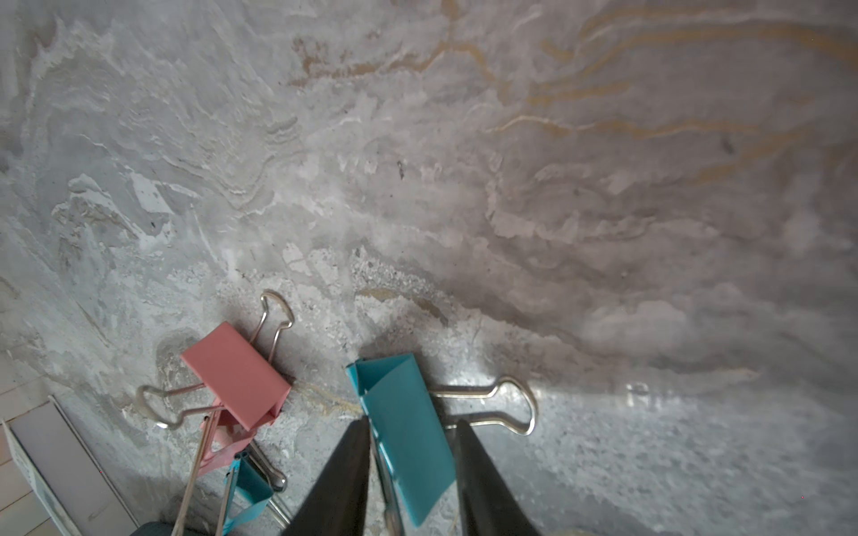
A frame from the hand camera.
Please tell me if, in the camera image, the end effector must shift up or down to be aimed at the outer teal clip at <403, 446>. down
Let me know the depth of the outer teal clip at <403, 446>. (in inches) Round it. 4
